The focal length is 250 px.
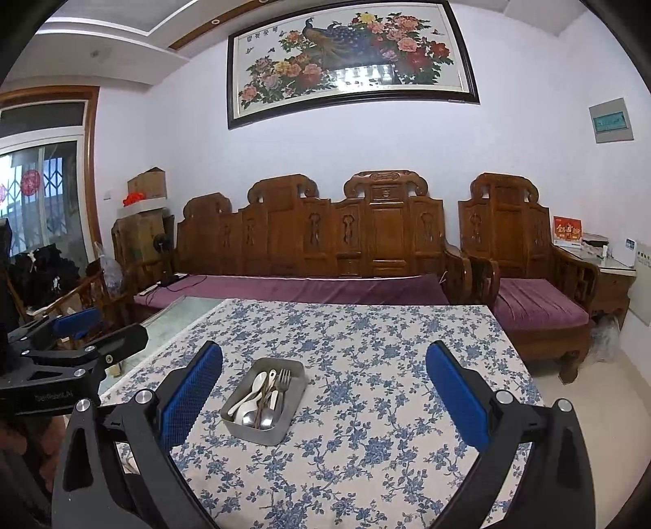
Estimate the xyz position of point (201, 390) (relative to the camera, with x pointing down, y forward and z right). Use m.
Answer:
(0.049, 0.089, -0.052)

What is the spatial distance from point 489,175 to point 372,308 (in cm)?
117.4

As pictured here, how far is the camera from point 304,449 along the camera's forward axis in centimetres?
36.9

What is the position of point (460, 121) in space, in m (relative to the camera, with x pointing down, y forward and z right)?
(-0.961, 1.186, 0.860)

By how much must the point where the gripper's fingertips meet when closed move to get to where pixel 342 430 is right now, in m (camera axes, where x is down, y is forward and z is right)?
(0.257, 0.277, 0.034)

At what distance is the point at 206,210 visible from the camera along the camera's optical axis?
1.837m

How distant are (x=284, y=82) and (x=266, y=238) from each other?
116.8cm

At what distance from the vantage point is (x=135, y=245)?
165.0cm

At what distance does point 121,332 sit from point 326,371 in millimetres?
523

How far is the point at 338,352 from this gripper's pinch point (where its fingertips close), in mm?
556

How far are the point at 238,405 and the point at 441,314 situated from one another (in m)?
0.679

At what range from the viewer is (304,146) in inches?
59.93

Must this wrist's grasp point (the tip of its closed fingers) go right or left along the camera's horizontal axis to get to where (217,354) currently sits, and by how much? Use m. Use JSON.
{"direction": "left", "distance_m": 0.051}

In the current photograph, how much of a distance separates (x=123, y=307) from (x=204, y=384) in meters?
2.142

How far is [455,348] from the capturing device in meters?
0.598

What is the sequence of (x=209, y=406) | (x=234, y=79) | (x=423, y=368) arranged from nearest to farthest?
(x=209, y=406), (x=423, y=368), (x=234, y=79)

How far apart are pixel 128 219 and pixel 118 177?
1.914 feet

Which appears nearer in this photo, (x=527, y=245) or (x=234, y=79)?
(x=527, y=245)

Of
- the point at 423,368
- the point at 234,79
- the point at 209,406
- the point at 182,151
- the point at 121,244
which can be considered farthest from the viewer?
the point at 182,151

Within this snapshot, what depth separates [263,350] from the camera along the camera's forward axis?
68.5 cm

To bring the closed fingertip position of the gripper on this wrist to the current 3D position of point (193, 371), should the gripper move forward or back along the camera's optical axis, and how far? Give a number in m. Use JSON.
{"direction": "back", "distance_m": 0.042}

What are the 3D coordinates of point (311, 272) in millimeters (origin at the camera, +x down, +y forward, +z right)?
(-18, 1619, -83)

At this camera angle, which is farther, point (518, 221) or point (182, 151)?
point (182, 151)

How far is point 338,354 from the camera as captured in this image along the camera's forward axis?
644mm

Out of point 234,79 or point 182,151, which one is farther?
point 182,151

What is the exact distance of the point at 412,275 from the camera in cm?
144.0

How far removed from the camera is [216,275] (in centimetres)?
184.7
